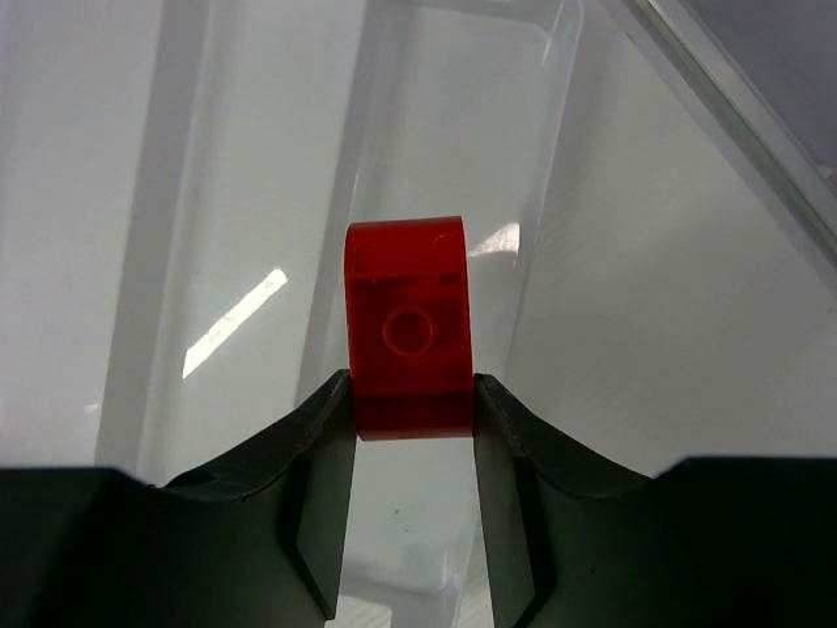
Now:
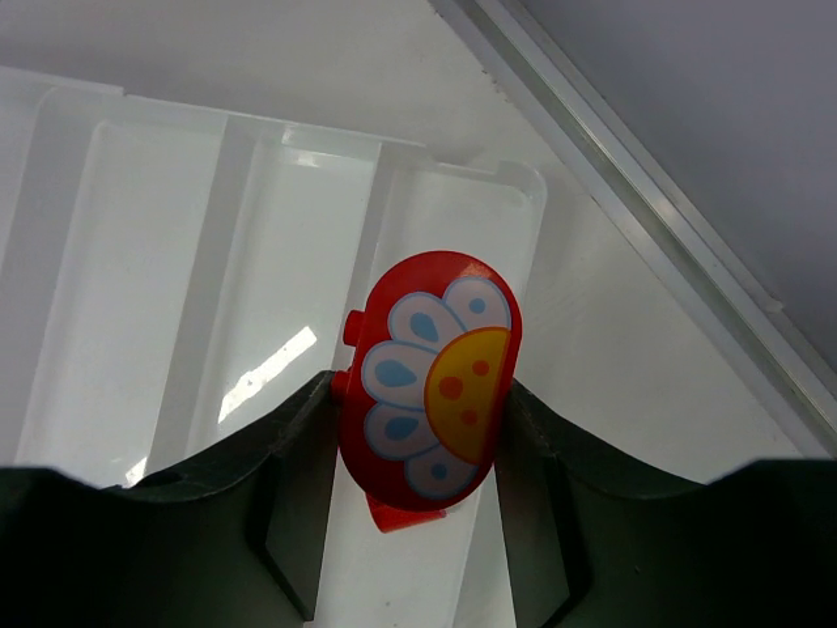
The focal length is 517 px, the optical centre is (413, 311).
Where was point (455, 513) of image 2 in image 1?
hidden
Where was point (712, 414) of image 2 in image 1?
[761, 287]
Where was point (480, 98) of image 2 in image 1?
out of view
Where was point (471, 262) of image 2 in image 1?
moved
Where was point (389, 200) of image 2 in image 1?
[383, 45]
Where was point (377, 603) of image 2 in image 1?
[385, 513]
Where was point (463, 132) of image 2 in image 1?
out of view
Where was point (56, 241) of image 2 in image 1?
out of view
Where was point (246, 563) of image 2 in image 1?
on the gripper
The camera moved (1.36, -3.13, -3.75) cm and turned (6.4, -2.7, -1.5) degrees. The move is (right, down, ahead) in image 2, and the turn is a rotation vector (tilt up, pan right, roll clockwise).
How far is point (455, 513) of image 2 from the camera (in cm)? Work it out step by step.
In image 1: hidden, so can't triangulate
Depth ≈ 25.7 cm
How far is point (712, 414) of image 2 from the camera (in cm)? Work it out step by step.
In image 1: (761, 287)
Lens distortion: small
Without the rotation = (761, 287) rotated by (-6.4, 2.7, 1.5) degrees = (798, 355)
Disparity in x = 798 - 712 = 86 px
Pixels from centre = 798 - 413 = 385 px
Depth = (focal length * move right - pixels from centre * move ahead) / disparity = (517 * 1.36 - 385 * (-3.75)) / 86 = (703.12 - (-1443.75)) / 86 = 2146.87 / 86 = 25.0 cm
